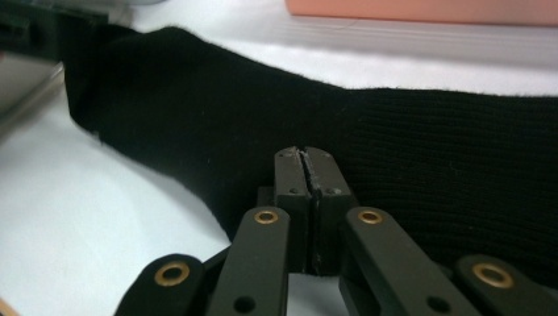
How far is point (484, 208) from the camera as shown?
3.06 inches

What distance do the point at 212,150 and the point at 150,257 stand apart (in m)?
0.050

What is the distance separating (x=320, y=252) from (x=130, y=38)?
0.161m

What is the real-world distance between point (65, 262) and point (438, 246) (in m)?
0.143

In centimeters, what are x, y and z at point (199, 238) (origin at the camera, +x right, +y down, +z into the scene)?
(-3.0, 3.1, 10.9)

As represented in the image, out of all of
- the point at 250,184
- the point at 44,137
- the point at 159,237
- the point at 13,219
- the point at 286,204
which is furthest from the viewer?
the point at 44,137

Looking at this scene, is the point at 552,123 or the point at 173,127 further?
the point at 173,127

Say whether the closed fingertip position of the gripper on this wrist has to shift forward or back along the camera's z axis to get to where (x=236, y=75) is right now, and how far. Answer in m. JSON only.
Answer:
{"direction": "forward", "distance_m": 0.042}

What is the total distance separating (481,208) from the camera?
0.078 m

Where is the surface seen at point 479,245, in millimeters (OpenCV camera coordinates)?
(51, 22, 72)

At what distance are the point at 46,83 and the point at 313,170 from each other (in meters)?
0.217

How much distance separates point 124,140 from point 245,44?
96 millimetres

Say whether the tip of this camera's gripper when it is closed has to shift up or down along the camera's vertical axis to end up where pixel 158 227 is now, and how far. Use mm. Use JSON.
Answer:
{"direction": "down", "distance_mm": 23}

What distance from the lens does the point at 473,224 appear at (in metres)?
0.075

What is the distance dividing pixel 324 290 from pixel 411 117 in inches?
2.53

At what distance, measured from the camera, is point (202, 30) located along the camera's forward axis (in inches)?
8.19

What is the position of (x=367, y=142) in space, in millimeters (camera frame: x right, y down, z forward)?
(31, -5, 98)

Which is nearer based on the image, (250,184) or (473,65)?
(250,184)

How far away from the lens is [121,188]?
5.43 inches

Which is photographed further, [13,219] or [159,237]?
[13,219]

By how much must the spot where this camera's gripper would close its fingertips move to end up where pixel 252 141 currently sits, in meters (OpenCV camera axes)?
(-0.019, -0.013, 0.001)

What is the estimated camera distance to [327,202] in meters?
0.072

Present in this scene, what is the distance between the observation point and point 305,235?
74 millimetres

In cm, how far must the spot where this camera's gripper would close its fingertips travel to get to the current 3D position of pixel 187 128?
5.7

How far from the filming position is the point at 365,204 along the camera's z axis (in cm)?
8.6

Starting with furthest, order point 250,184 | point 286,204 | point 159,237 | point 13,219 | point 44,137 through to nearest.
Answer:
1. point 44,137
2. point 13,219
3. point 159,237
4. point 250,184
5. point 286,204

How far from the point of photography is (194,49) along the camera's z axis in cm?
16.7
